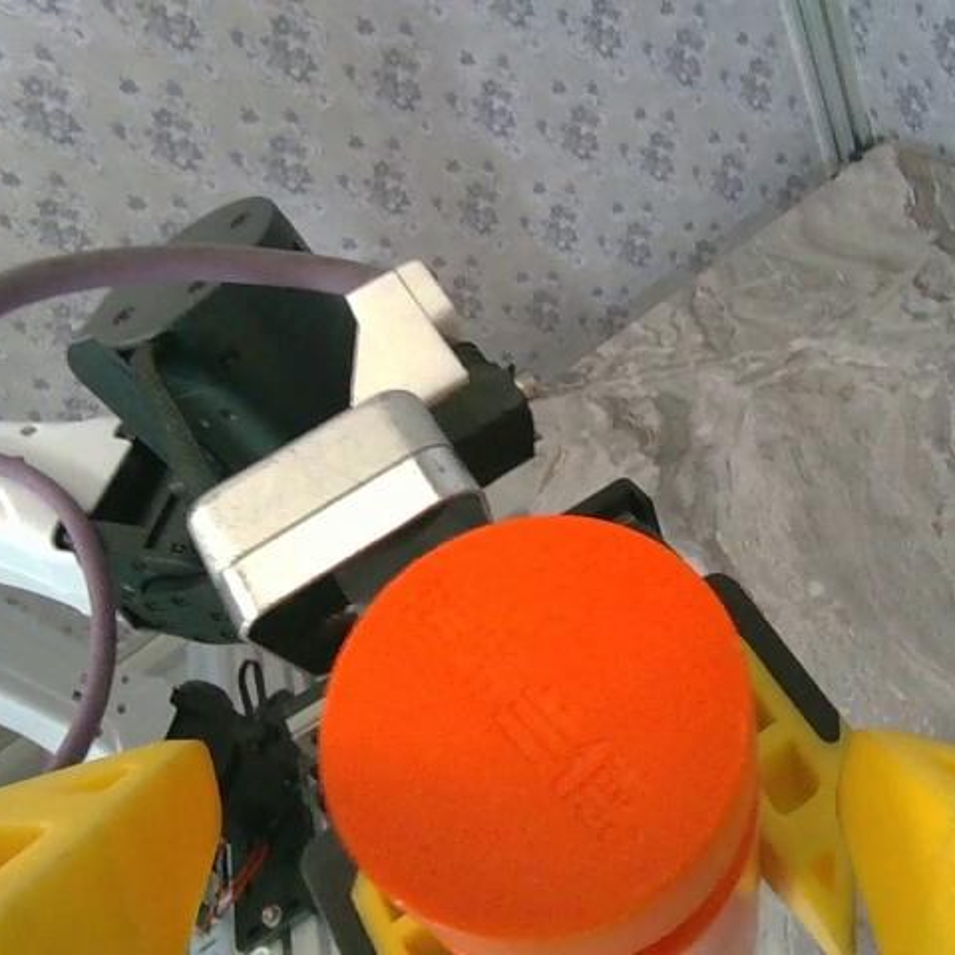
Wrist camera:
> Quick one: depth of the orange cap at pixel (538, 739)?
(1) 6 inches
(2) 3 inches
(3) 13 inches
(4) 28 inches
2
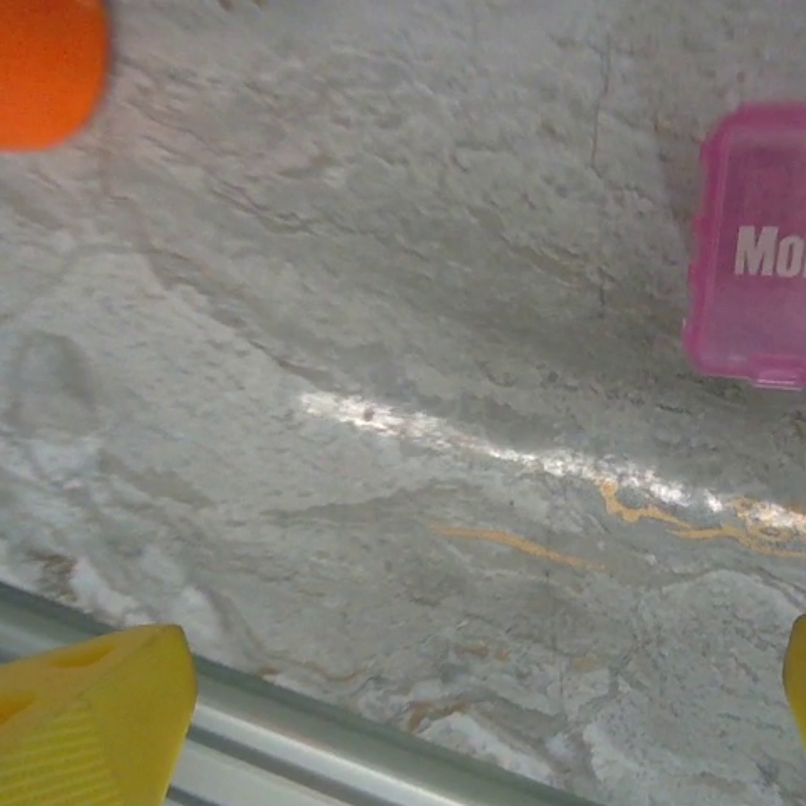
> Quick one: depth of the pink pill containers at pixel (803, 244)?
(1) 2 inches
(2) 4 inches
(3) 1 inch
2
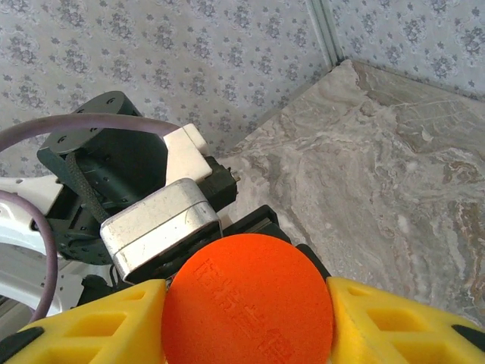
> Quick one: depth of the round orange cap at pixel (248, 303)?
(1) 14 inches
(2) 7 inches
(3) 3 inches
3
